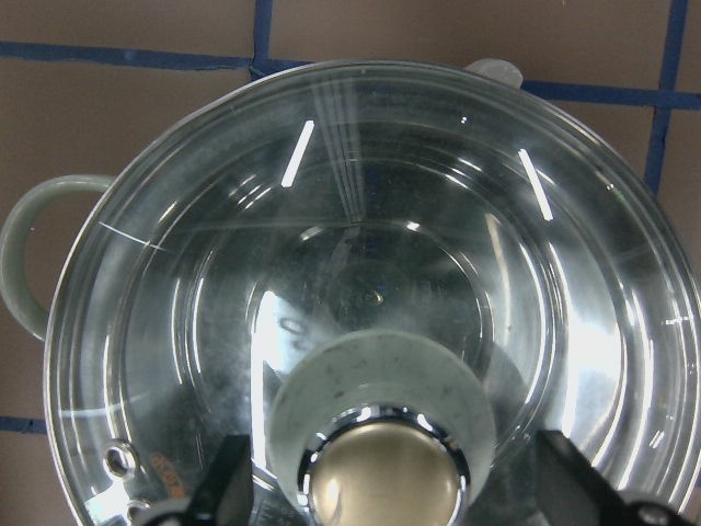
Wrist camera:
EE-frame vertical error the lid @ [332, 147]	up 10 cm
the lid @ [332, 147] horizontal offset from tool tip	left 2 cm
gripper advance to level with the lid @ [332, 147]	5 cm
